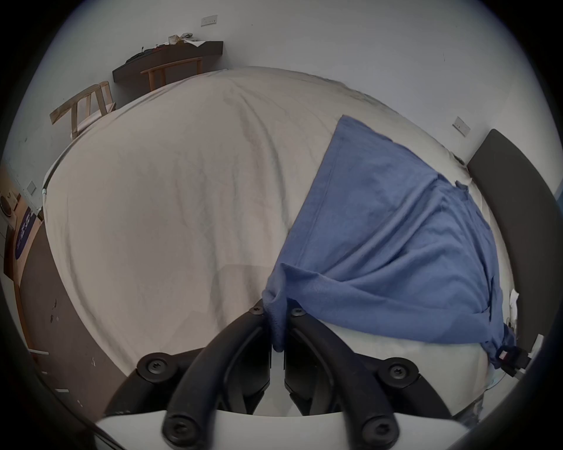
1. How far from the spot at (x=383, y=313) is the spot at (x=295, y=92), in metres? Round it. Just the number.
0.65
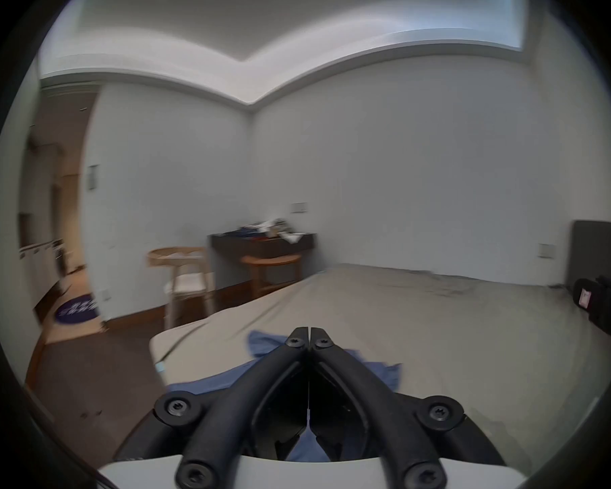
2. How far from the spot at (x=349, y=161) is the spot at (x=196, y=105), in metres? Round it. Just the number.
1.85
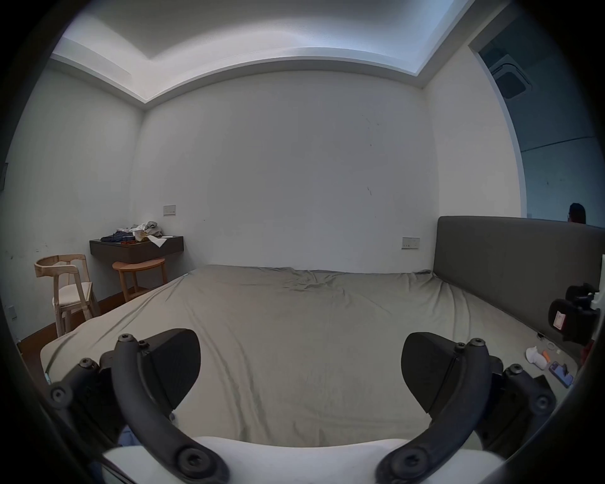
3. How far from the spot at (x=412, y=177) is the spot at (x=410, y=255), in metres? Round it. Just the number.
0.65
